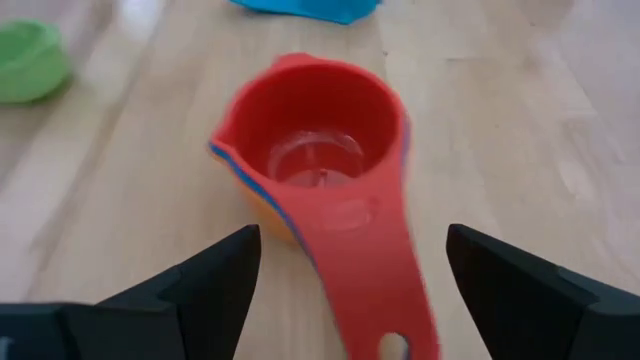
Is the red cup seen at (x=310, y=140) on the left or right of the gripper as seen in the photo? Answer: Left.
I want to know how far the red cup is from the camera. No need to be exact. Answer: 0.18 m.
